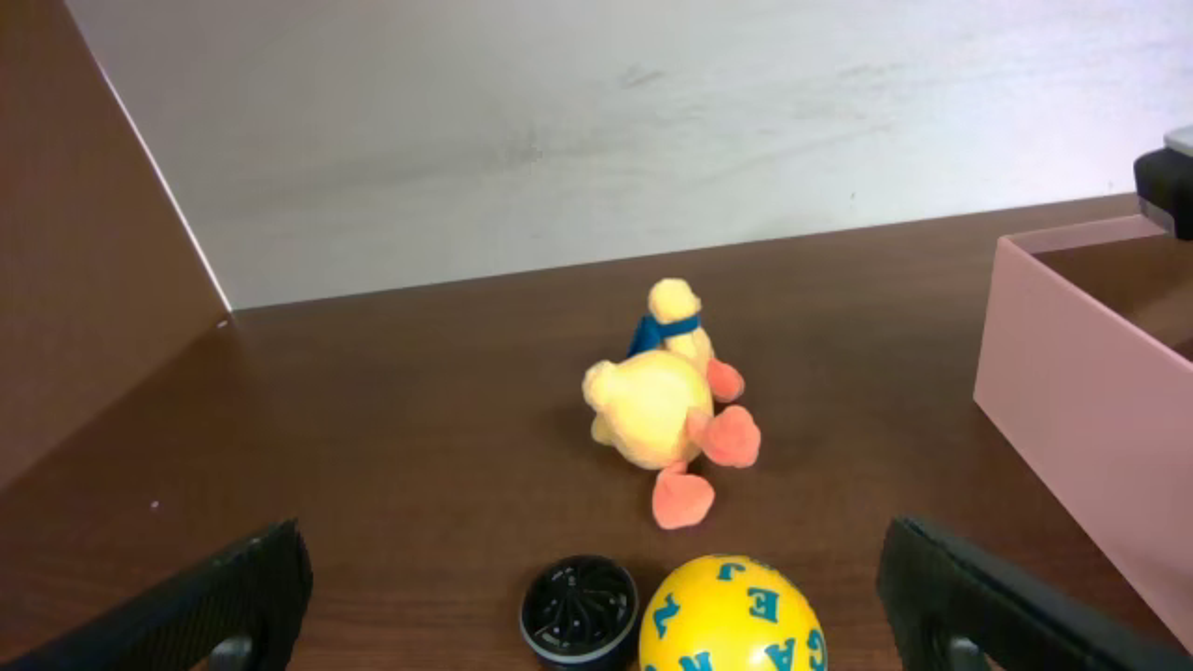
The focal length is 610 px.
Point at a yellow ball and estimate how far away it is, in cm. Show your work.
Location: (731, 621)
Opposite edges: (645, 613), (813, 613)
Size in pixels = 813 - 645 = 168 px
Actual size: about 6.0 cm
Depth = focal length * actual size / size in pixels = 610 * 6.0 / 168 = 21.8 cm
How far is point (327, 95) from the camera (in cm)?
58.9
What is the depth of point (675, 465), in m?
0.330
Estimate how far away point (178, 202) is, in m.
0.665
